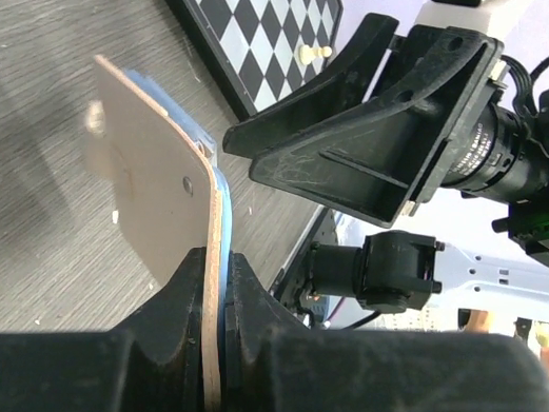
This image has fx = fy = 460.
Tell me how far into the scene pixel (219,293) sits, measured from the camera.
About 4.0 inches
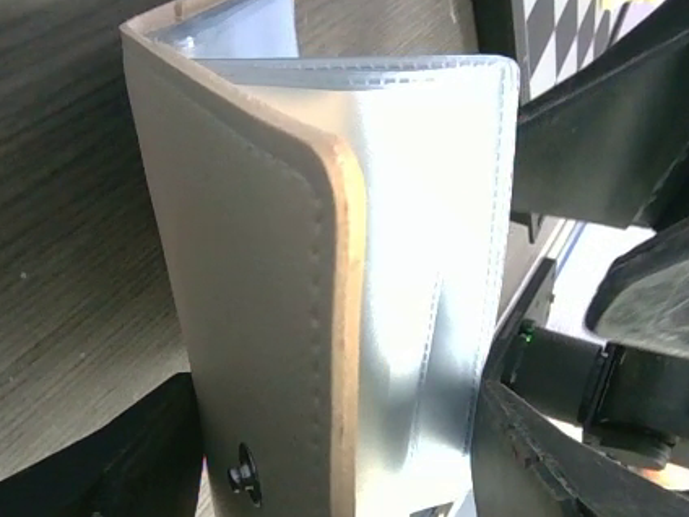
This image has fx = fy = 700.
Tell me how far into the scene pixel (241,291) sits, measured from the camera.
About 3.8 inches
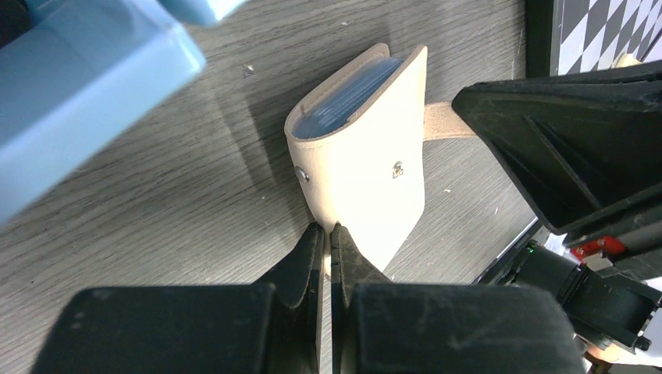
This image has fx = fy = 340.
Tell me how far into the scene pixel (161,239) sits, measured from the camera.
About 4.8 inches
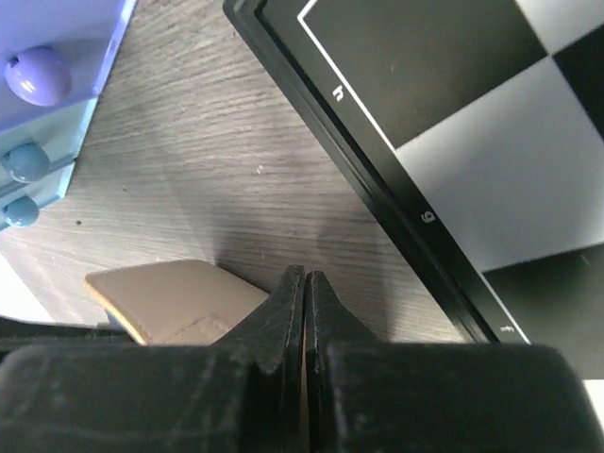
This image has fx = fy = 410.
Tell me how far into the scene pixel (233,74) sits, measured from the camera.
About 5.4 inches
